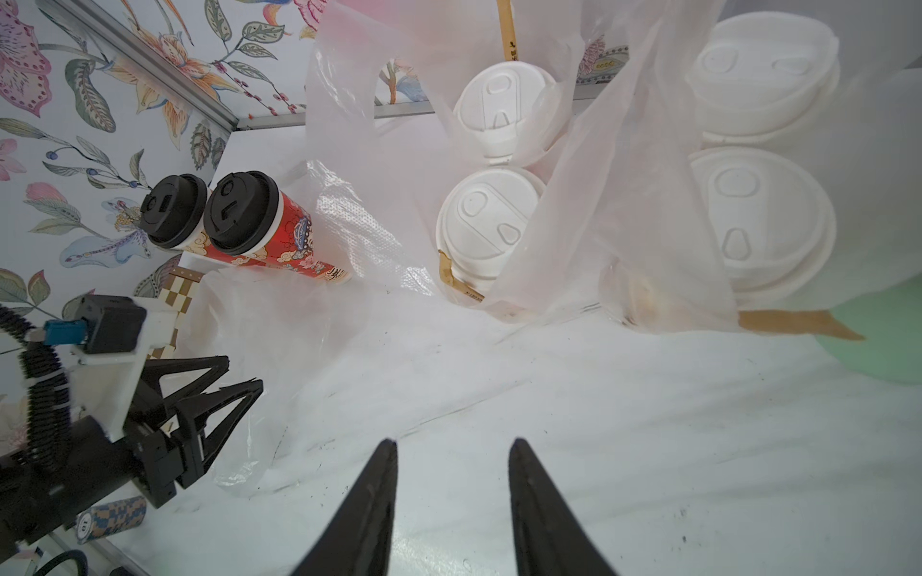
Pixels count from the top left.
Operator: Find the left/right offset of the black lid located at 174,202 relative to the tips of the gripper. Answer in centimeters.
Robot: Left 32 centimeters.
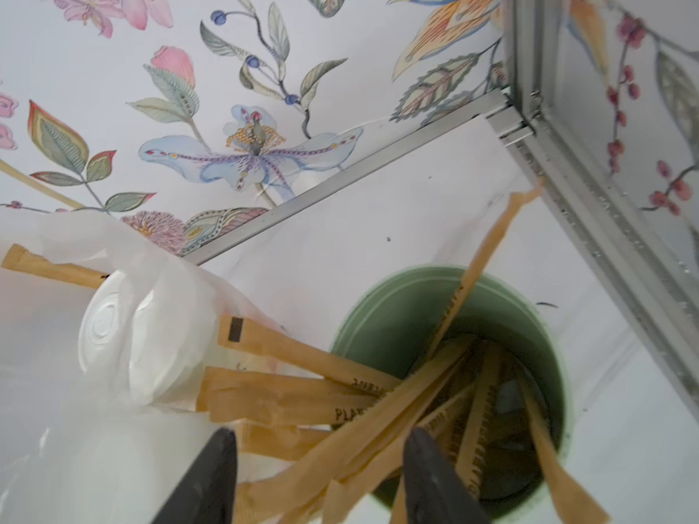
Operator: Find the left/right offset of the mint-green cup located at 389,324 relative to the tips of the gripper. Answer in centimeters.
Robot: Right 4 centimeters.
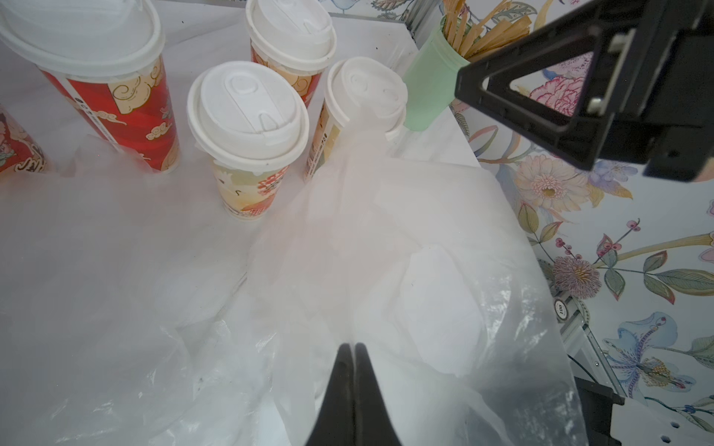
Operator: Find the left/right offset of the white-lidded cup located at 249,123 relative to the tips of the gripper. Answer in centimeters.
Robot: Left 8 centimeters.
